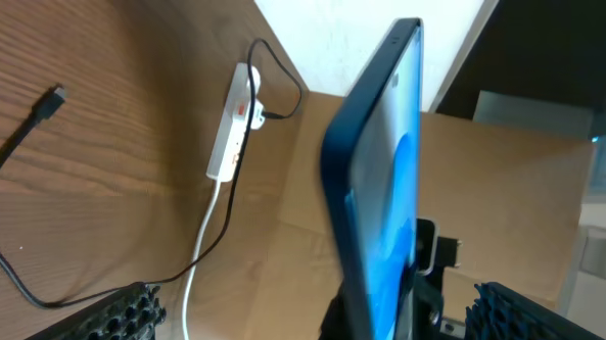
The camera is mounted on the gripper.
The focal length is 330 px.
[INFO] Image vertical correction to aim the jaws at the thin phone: Up
